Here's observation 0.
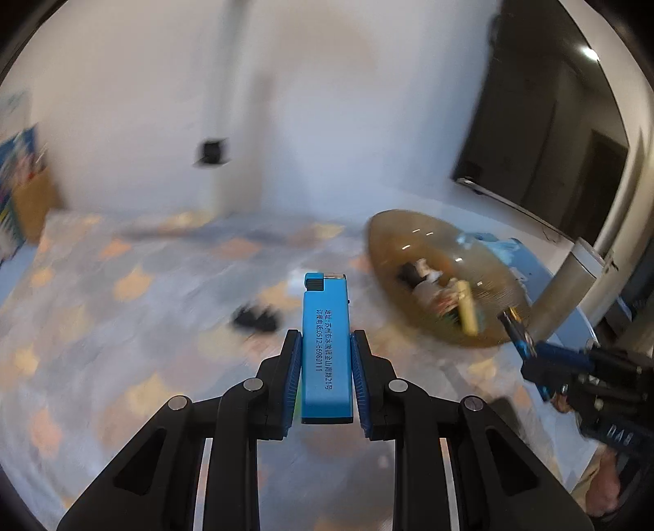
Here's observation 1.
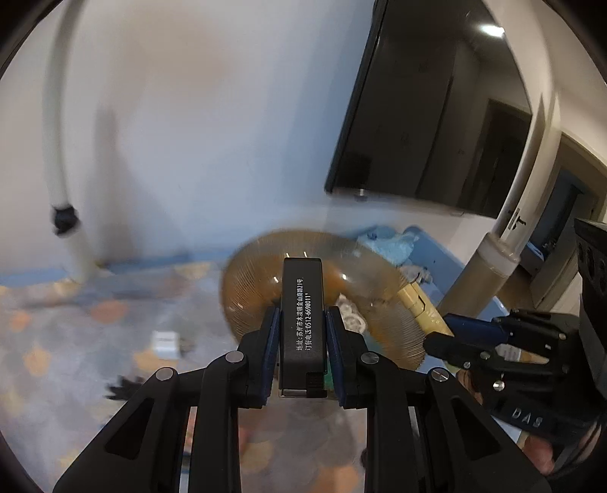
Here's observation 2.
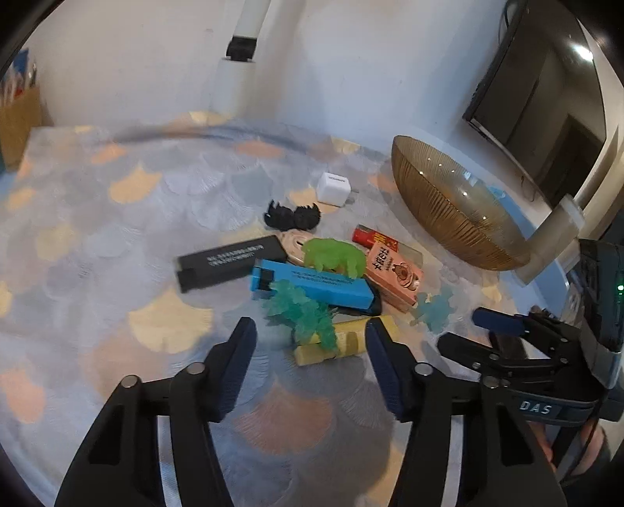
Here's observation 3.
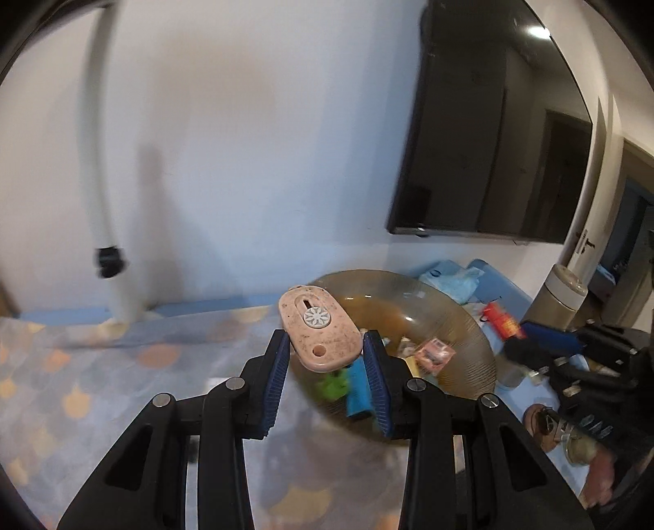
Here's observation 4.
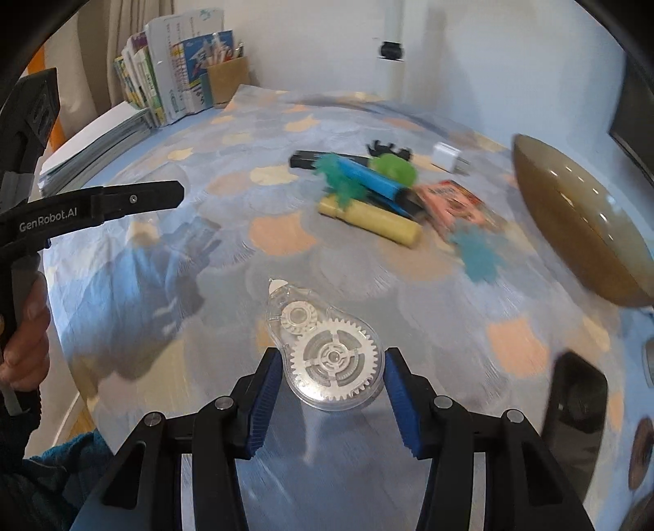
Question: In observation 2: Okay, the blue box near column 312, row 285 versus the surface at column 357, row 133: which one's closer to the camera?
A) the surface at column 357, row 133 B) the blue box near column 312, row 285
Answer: B)

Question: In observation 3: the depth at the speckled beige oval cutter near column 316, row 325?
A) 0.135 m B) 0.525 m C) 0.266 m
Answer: A)

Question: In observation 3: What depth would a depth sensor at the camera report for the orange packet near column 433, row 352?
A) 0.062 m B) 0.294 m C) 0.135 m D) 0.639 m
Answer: B)

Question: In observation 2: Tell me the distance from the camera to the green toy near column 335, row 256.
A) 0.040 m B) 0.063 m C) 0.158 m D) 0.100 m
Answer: C)

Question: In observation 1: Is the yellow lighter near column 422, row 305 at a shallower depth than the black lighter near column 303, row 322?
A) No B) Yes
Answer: A)

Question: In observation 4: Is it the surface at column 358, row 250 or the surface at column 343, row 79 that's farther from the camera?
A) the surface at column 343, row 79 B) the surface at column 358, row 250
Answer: A)

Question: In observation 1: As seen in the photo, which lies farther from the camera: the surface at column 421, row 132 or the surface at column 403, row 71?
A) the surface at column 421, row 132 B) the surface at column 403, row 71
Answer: A)

